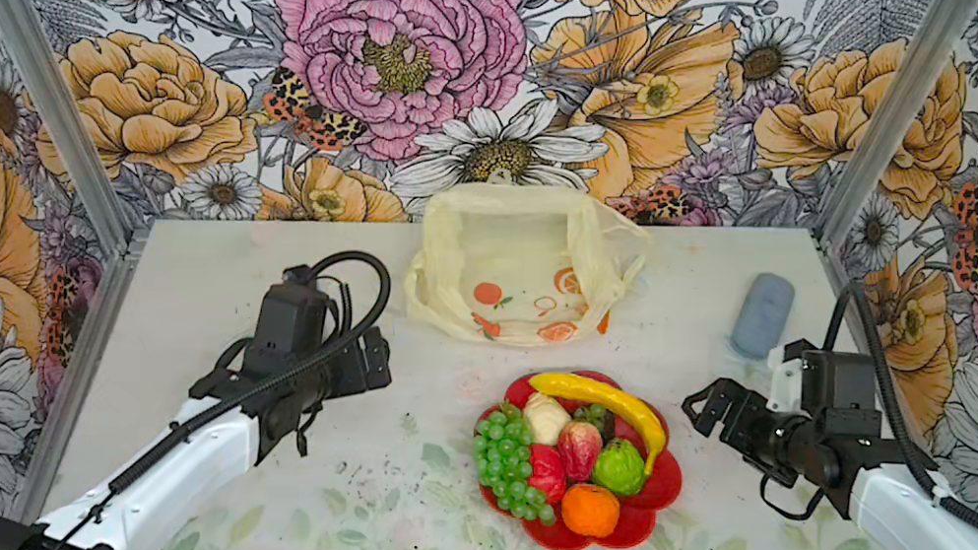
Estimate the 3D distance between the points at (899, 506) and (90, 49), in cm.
107.0
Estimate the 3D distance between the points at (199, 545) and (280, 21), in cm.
67.7
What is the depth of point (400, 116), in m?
1.107
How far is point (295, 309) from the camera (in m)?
0.673
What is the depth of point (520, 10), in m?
0.988
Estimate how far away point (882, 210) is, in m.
1.150
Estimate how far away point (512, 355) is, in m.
1.084
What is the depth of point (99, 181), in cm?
116.5
